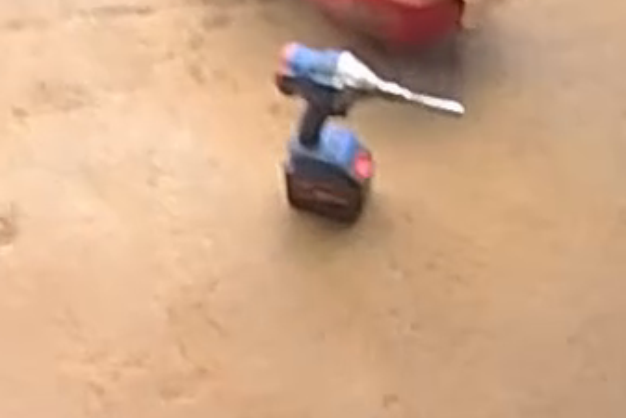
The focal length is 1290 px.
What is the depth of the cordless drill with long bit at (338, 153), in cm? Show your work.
Endpoints: (299, 115), (463, 115)
True span ~ 21.2 cm
Span in the image = 463 - 299 = 164 px
Depth = focal length * true span / span in the image = 1290 * 21.2 / 164 = 166.8 cm
